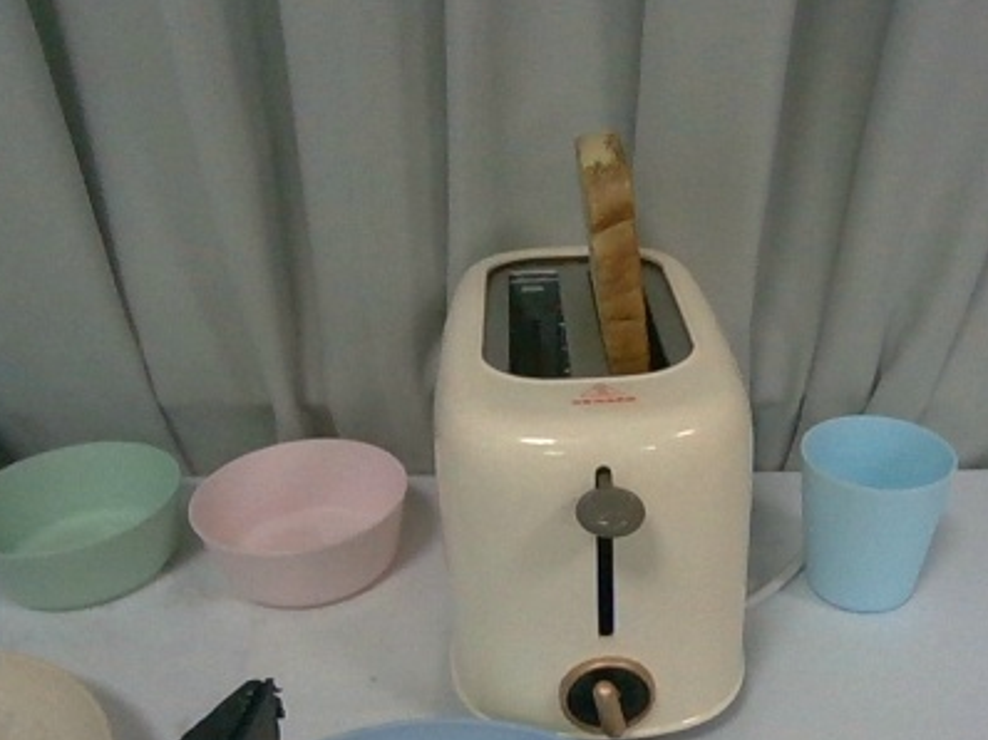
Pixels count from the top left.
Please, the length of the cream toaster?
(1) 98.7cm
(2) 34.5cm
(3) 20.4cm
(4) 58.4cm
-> (3) 20.4cm
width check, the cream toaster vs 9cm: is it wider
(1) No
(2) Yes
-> (2) Yes
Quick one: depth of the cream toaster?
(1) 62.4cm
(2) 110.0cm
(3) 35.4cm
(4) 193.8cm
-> (3) 35.4cm
